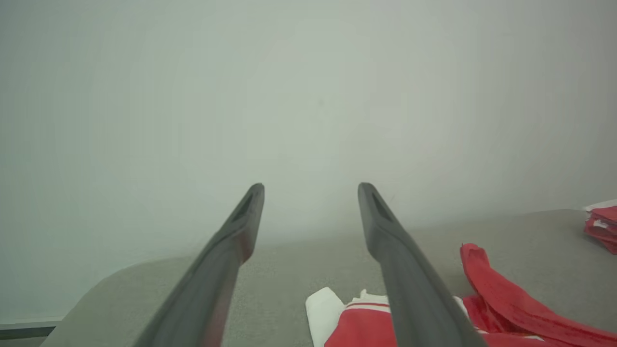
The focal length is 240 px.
Input: When you look at this photo, can you tell me which of the two, the spot at (496, 187) or the spot at (453, 270), is positioned farther away from the camera that took it?
Output: The spot at (496, 187), it's more distant.
Input: What depth does the camera see the spot at (482, 313) at?
Output: Approximately 26.3 cm.
Input: The spot at (311, 329) and the spot at (54, 220): which of them is farther from the lens?
Output: The spot at (54, 220), I'd say.
